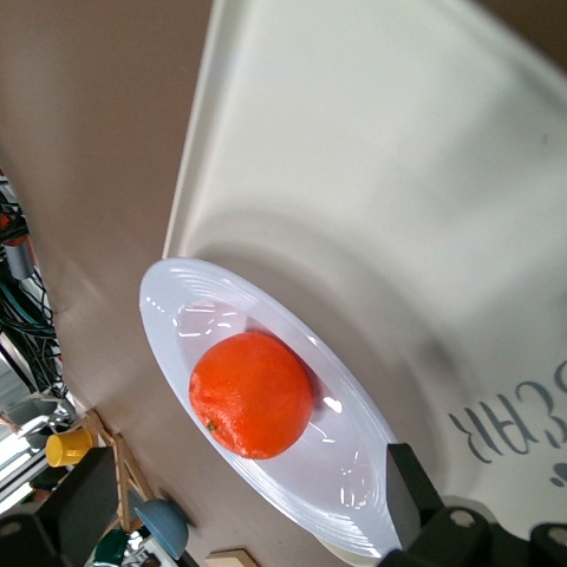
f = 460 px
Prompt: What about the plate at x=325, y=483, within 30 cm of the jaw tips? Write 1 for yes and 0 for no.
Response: 1

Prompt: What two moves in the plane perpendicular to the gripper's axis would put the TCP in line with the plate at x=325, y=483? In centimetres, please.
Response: right 4.0, down 8.7

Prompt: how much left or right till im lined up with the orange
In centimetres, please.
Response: left 0.6

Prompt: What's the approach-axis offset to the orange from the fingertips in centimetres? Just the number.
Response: 8.2

